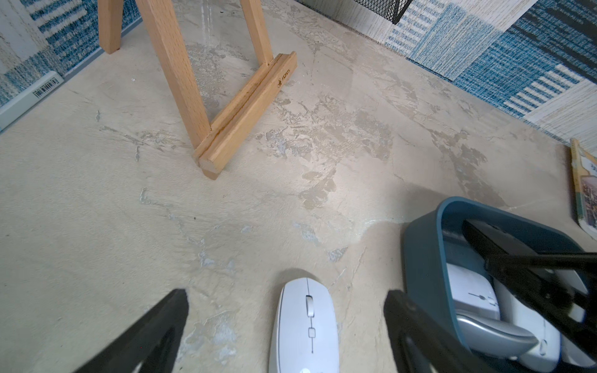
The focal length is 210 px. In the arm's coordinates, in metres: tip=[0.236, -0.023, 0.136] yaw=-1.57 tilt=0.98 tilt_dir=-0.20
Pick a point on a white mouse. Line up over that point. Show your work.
White mouse: at (303, 351)
Where the gripper would land: (251, 298)
Error right in the image ~ 0.040 m
Error up in the image ~ -0.036 m
Image right, in the arm's axes = (cos(yaw), sin(yaw)) = (cos(-1.57), sin(-1.57)) = (0.001, -1.000)
Image up, in the arm's axes = (-sin(yaw), cos(yaw)) = (1.000, 0.001)
Move = error right * image right + error up * image up = 0.040 * (0.001, -1.000) + (-0.036) * (1.000, 0.001) = (-0.036, -0.040) m
Target = tip + move = (0.236, -0.023) + (-0.036, -0.040) = (0.200, -0.063) m
Length of the move = sqrt((-0.036)**2 + (-0.040)**2) = 0.054 m
Lined up already (within 0.02 m)? 0.054 >= 0.02, so no
